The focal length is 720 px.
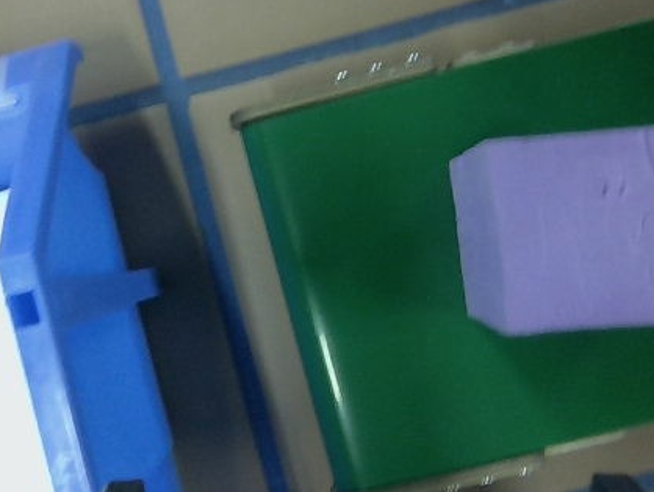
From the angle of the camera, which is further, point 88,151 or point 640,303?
point 88,151

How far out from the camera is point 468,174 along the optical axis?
25.8 centimetres

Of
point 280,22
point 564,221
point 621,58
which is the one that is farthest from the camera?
point 280,22

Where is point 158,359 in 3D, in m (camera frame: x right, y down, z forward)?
(-0.081, 0.055, 0.348)

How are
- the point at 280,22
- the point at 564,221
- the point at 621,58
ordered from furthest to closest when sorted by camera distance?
the point at 280,22 → the point at 621,58 → the point at 564,221

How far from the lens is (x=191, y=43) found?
1.130 ft

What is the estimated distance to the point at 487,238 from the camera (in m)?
0.249

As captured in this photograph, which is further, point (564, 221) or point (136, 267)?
point (136, 267)

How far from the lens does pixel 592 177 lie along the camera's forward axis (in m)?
0.239

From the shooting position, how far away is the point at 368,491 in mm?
274

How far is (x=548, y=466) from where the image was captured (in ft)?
1.121

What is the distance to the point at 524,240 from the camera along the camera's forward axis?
240mm

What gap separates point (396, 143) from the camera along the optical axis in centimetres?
27.6

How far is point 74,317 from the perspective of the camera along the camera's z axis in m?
0.235

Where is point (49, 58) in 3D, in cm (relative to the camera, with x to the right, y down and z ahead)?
(-11.2, -7.6, 28.9)

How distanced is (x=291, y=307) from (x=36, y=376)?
10.1 centimetres

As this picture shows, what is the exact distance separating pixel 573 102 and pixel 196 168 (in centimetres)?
17.2

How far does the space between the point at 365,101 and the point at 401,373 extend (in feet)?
0.342

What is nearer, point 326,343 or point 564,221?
point 564,221

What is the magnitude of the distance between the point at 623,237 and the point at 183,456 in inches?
8.84

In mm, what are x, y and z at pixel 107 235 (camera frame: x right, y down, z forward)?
(-99, -5, 323)

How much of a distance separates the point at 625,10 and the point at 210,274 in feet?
0.752

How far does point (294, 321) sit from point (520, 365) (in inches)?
3.40
